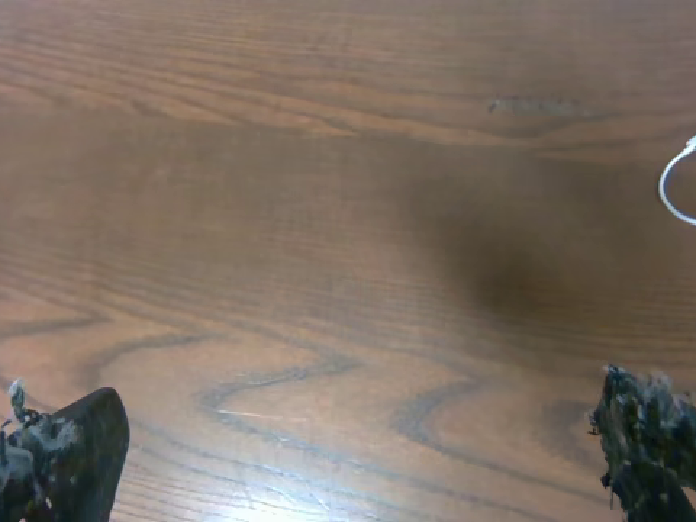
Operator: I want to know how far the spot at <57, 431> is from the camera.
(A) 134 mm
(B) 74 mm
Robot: (B) 74 mm
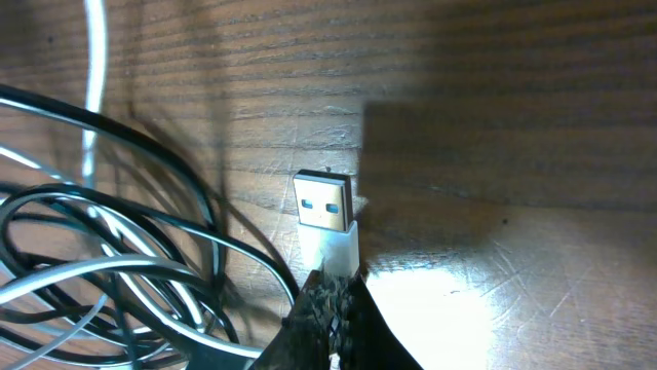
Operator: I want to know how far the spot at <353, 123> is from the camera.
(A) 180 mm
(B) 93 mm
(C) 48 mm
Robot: (B) 93 mm
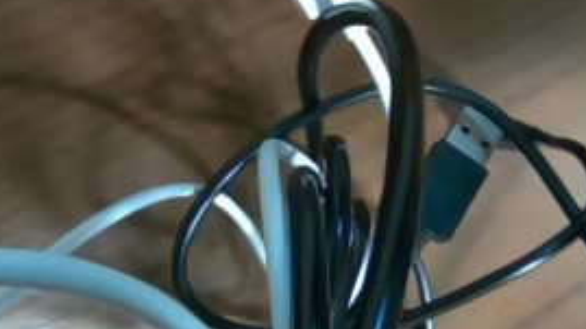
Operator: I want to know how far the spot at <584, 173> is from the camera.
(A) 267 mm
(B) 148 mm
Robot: (A) 267 mm
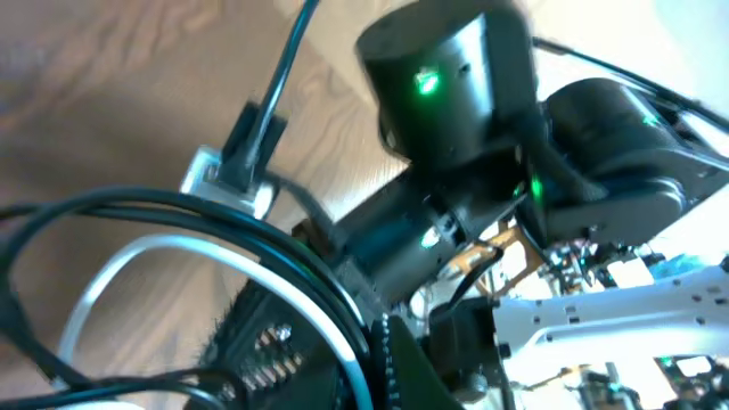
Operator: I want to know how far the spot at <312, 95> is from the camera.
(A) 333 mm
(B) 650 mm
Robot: (B) 650 mm
